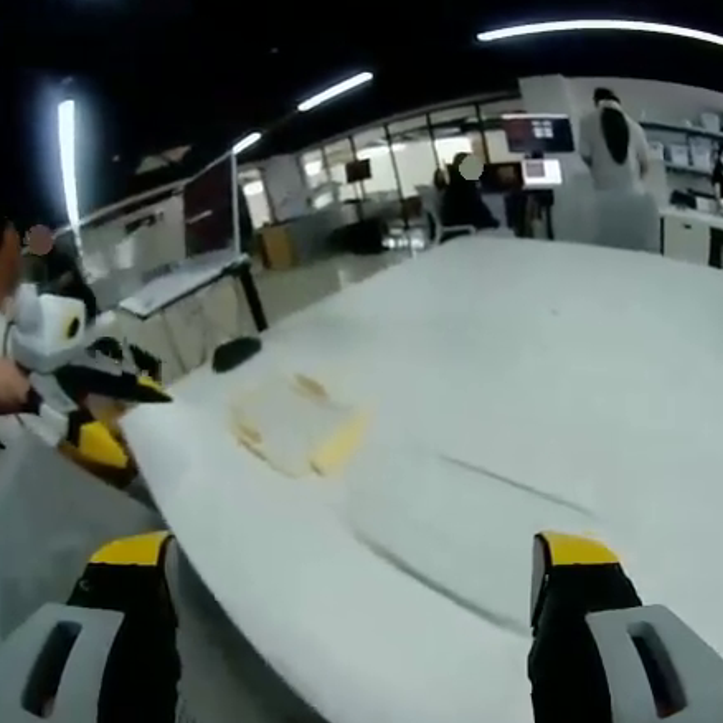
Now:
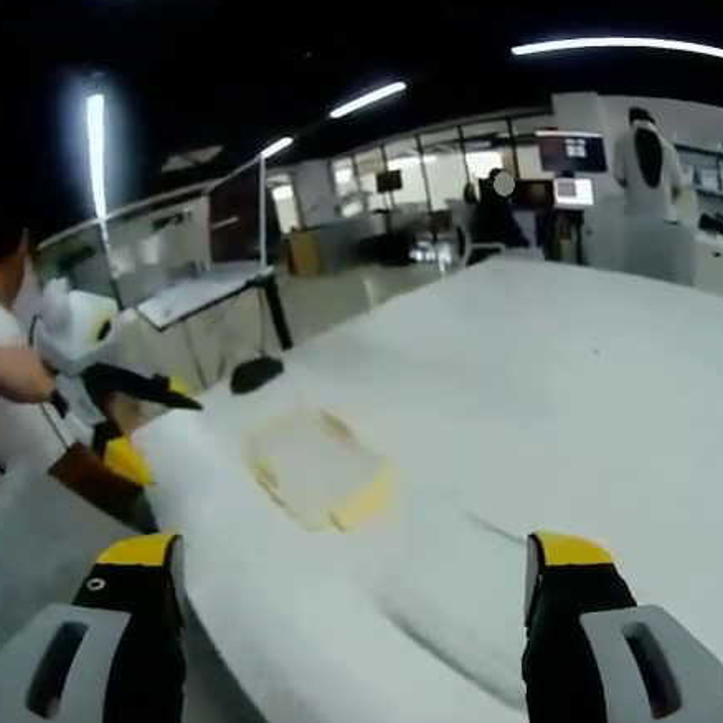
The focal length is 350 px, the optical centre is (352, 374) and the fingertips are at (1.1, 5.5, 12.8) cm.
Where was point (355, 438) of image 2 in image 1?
[330, 396]
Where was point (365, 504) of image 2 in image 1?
[341, 450]
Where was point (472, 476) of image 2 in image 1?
[442, 422]
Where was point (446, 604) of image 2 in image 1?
[424, 534]
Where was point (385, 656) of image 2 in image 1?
[368, 583]
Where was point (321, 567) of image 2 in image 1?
[303, 508]
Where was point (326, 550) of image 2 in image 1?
[306, 493]
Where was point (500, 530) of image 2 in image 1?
[472, 467]
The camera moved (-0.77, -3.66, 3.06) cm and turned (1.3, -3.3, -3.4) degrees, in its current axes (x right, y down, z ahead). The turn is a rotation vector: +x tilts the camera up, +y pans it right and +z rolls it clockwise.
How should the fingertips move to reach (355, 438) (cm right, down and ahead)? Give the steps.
Match in image 1: (330, 396)
Lens distortion: small
Corrected for the turn = (330, 396) rotated by (-1.3, 3.3, 3.4) degrees = (349, 403)
Disparity in y = 403 - 438 = -35 px
Pixels from centre = 403 - 374 = 29 px
Depth = (focal length * move down - pixels from centre * move ahead) / disparity = (350 * (-3.66) - 29 * 3.06) / (-35) = (-1281 - 88.74) / (-35) = -1369.74 / (-35) = 39.1 cm
Right of the camera = (x - centre x) * depth / focal length = (355 - 352) * 39.1 / 350 = 0.3 cm
Down from the camera = (y - centre y) * depth / focal length = (438 - 374) * 39.1 / 350 = 7.1 cm
Offset = (right, down, depth) - fingertips = (0.3, 7.1, 39.1) - (1.1, 5.5, 12.8) = (-0.8, 1.6, 26.3) cm
If I closed now, would that point be between the fingertips? no
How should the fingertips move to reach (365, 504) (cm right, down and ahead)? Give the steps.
Match in image 1: (341, 450)
Lens distortion: too large to triangulate
Depth by eye ≈ 30.9 cm
Right of the camera ≈ 1.2 cm
Down from the camera ≈ 12.0 cm
Offset = (right, down, depth) - fingertips = (1.2, 12.0, 30.9) - (1.1, 5.5, 12.8) = (0.1, 6.5, 18.1) cm
If I closed now, would that point be between the fingertips? no
